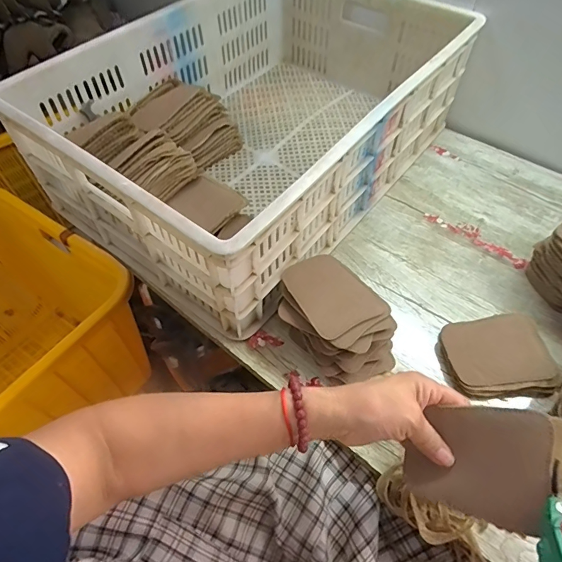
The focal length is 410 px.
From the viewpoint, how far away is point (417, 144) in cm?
73.6

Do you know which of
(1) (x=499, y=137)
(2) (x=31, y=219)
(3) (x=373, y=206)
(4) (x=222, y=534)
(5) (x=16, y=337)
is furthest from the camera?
(5) (x=16, y=337)

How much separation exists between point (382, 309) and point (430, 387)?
0.459 feet

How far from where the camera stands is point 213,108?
0.691 meters

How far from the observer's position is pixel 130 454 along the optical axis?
0.308 meters

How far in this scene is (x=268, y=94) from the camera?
34.58 inches

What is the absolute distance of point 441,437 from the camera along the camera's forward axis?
1.125 feet

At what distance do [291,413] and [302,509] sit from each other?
0.163 metres

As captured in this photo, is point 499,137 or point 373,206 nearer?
point 373,206

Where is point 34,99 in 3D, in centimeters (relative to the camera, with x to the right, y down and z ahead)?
(-34.0, -25.0, 57.7)

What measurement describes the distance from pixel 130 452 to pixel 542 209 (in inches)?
27.33

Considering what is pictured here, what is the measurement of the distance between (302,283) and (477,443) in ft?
0.821

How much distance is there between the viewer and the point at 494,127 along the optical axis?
0.780 meters

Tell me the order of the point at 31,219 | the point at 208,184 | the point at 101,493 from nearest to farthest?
1. the point at 101,493
2. the point at 208,184
3. the point at 31,219

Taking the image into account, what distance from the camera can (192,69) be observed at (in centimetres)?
76.9

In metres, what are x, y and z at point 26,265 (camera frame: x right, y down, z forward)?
(-0.716, -0.041, 1.161)

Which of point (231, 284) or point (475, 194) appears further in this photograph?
point (475, 194)

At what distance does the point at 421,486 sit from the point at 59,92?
2.223 ft

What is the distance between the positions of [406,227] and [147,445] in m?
0.497

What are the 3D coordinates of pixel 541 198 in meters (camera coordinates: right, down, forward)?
(0.435, -0.136, 0.685)

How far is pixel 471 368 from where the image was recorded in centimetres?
47.8

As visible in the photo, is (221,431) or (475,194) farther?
(475,194)

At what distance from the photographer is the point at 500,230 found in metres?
0.640
